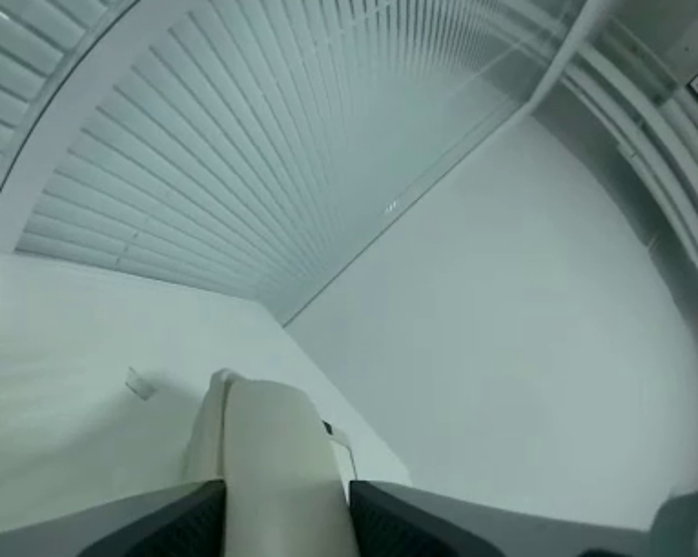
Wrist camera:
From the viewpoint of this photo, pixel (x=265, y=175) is 0.441 meters away.
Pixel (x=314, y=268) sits 0.977 meters from the camera.
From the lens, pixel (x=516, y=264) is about 1.248 meters away.
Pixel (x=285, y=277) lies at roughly 0.824 meters from the camera.
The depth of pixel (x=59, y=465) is 0.072 meters.
